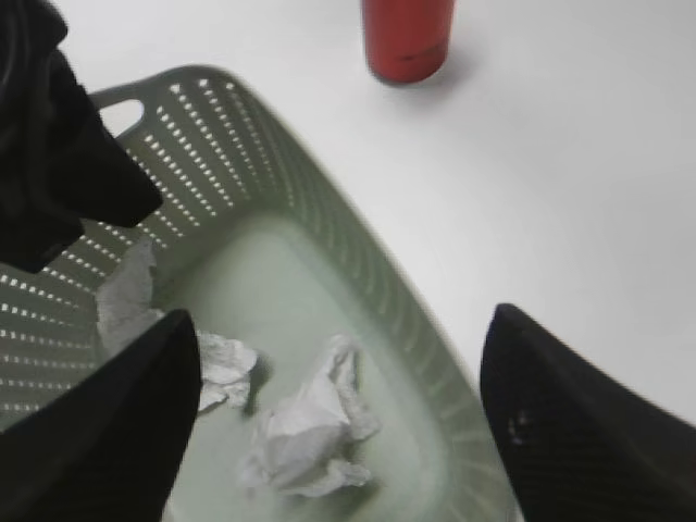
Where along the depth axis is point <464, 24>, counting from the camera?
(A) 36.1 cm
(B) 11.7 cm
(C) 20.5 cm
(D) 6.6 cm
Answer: A
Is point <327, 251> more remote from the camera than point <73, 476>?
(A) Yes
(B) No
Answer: A
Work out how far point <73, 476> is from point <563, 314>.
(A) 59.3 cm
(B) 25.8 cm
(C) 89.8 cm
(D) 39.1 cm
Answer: B
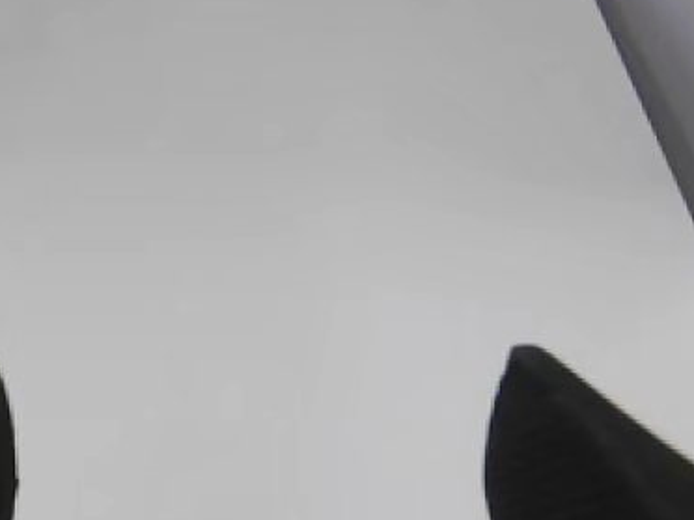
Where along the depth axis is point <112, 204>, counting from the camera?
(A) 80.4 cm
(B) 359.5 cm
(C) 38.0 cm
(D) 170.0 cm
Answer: C
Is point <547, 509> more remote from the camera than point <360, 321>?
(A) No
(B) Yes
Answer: A
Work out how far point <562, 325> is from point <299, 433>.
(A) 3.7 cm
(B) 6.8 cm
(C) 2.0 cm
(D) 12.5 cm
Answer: D
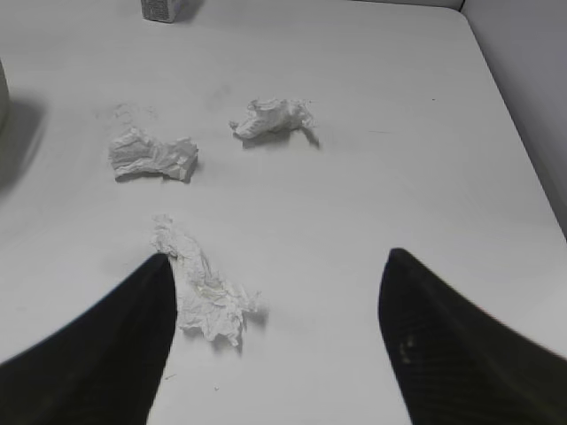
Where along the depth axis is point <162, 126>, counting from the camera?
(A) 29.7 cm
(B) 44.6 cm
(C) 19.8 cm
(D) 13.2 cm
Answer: B
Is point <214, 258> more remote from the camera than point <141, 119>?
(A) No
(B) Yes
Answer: A
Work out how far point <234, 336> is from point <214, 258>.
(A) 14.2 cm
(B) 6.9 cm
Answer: B
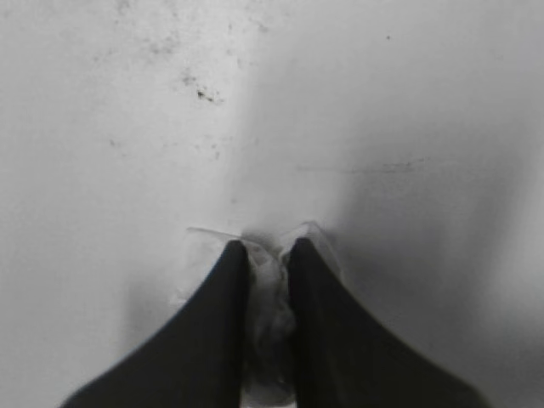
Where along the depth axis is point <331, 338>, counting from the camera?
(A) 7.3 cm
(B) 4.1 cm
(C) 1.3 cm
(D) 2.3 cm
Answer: A
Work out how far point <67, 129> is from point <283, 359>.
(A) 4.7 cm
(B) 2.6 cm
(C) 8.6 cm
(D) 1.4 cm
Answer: C
